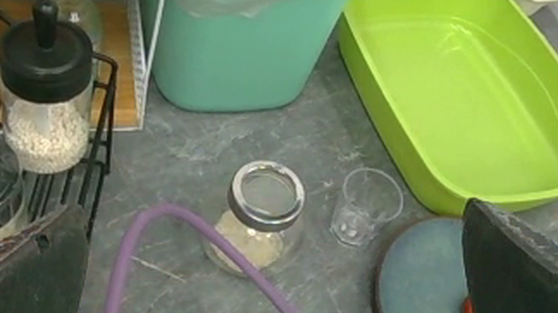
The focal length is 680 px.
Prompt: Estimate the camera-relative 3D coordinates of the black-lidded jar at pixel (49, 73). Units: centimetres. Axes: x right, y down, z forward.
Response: [-15.4, -3.8, 44.5]

